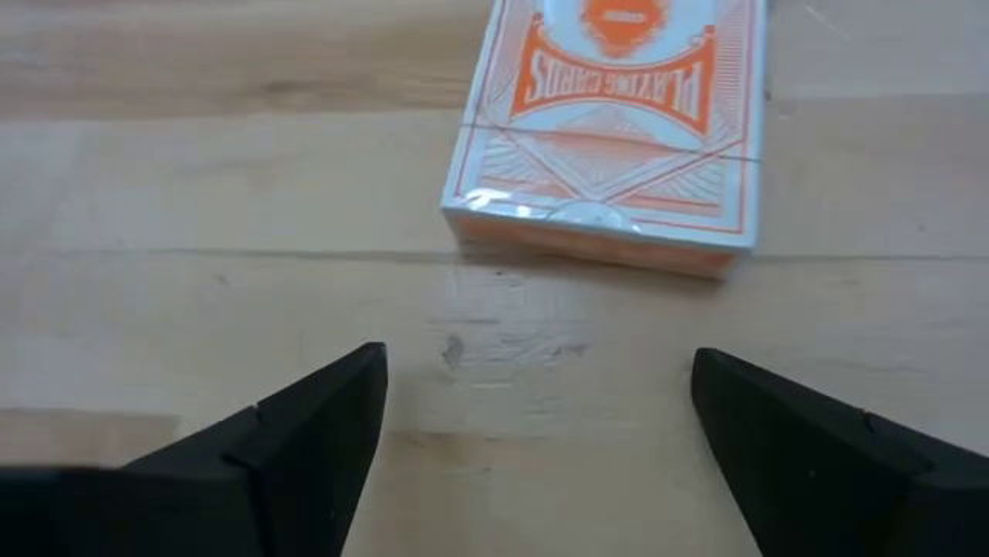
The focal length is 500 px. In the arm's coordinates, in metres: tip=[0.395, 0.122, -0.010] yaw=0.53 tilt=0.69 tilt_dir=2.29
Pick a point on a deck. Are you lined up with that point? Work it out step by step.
Deck: pixel (609, 132)
Where the gripper would land if lowered straight down: (544, 368)
Offset right in the image: about 0.017 m
Offset up in the image: about 0.049 m
Image right, in the arm's axes = (cos(yaw), sin(yaw)) = (cos(0.53), sin(0.53)) = (0.863, 0.506)
Image up, in the arm's axes = (-sin(yaw), cos(yaw)) = (-0.506, 0.863)
Move = offset right * image right + offset up * image up = 0.017 * (0.863, 0.506) + 0.049 * (-0.506, 0.863) = (-0.010, 0.051) m
Target = tip + move = (0.395, 0.122) + (-0.010, 0.051) = (0.385, 0.173) m
Distance to move = sqrt((-0.010)^2 + 0.051^2) = 0.052 m
Lined up (within 0.02 m)? 0.052 >= 0.02, so no
